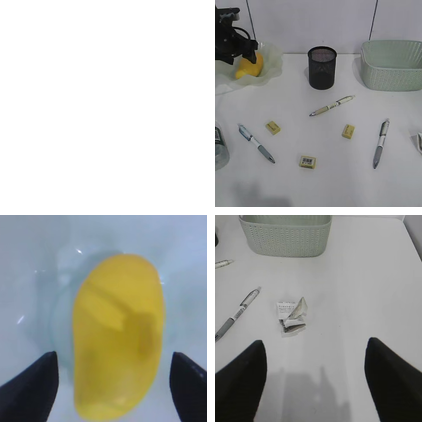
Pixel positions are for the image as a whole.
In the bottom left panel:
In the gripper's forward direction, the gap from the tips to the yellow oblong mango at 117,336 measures 1.8 cm.
